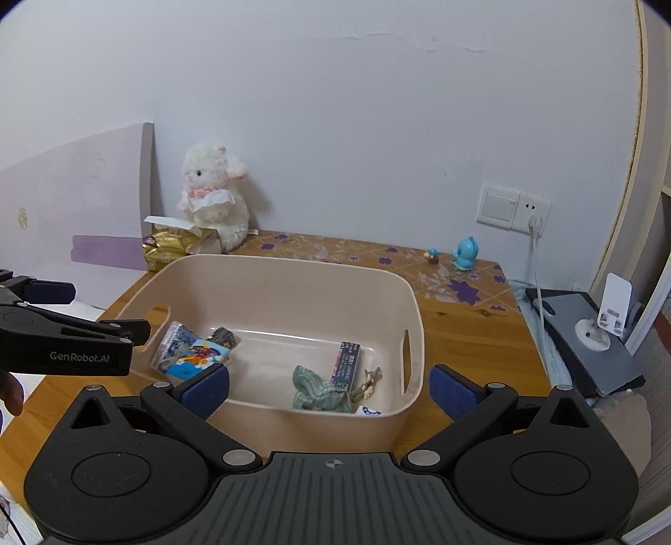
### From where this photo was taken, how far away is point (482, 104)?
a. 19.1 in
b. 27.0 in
a

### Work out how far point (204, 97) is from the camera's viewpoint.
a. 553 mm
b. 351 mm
a

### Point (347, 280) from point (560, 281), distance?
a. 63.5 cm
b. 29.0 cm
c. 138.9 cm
a

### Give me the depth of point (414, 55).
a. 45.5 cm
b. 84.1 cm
a

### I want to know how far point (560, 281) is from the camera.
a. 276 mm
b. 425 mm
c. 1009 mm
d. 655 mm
d

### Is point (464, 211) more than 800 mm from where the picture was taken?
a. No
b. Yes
a

